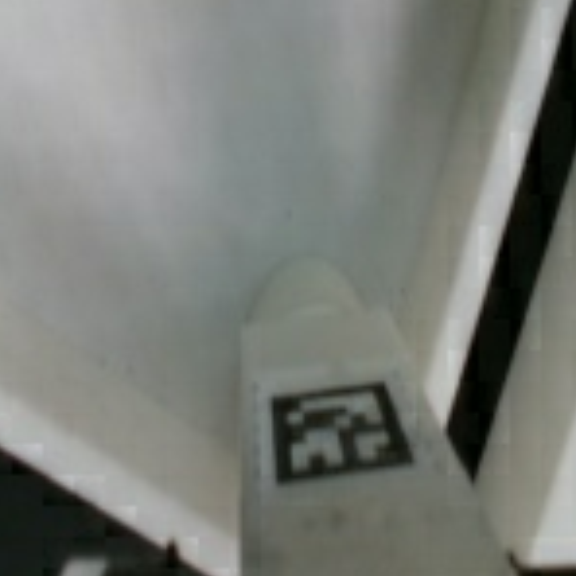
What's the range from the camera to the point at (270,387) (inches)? Approx. 3.8 inches.
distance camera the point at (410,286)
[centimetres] Approx. 15.4 centimetres.
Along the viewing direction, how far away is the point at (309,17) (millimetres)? Approx. 144 millimetres.
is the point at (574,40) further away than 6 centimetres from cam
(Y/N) Y.
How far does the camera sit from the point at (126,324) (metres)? Approx. 0.153 metres.
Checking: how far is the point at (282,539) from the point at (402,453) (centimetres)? Approx. 1.9 centimetres.
